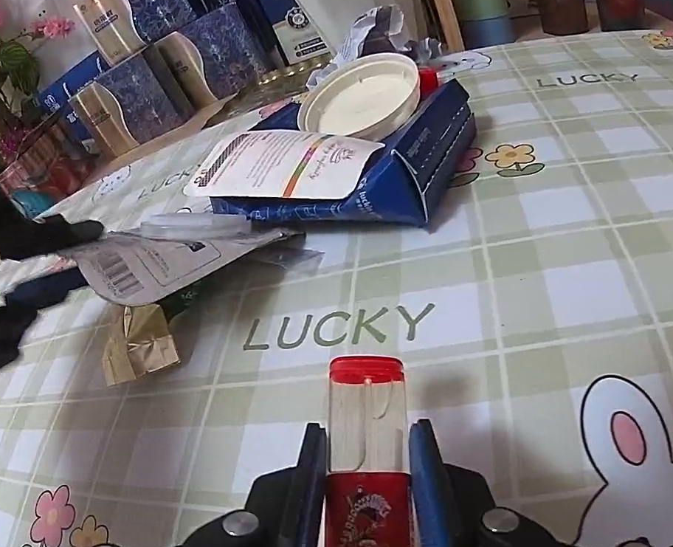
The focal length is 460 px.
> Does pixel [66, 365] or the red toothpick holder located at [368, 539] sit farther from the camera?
pixel [66, 365]
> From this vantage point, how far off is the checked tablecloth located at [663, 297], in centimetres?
15.1 cm
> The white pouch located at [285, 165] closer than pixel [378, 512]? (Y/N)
N
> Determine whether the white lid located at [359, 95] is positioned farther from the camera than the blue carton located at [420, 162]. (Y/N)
Y
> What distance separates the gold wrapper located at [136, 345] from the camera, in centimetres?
21.8 cm
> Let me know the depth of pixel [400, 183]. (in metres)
0.214 m
